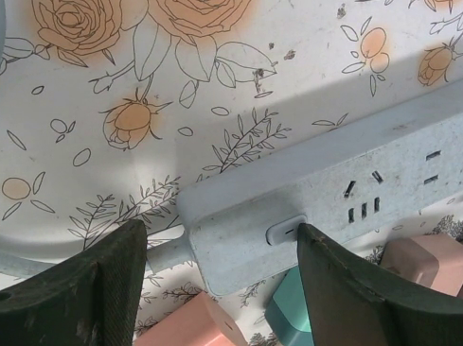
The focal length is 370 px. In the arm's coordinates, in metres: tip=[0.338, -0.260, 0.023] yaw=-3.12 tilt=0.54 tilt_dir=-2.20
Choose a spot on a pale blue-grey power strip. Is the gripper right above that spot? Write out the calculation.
Pale blue-grey power strip: at (363, 182)
Going straight down, the gripper lands at: (220, 228)
Error right in the picture ~ 0.057 m
Error up in the picture ~ 0.016 m
Picture right, in the arm's axes = (cos(yaw), sin(yaw)) = (cos(-3.12), sin(-3.12)) = (-1.000, -0.022)
Picture up, in the arm's axes = (-sin(yaw), cos(yaw)) = (0.022, -1.000)
Move = error right * picture right + error up * picture up = 0.057 * (-1.000, -0.022) + 0.016 * (0.022, -1.000) = (-0.057, -0.017) m
Target = tip + move = (0.338, -0.260) + (-0.057, -0.017) = (0.281, -0.277) m
Length of the move = sqrt((-0.057)**2 + (-0.017)**2) = 0.059 m
Lined up (within 0.02 m)? 0.059 >= 0.02, so no
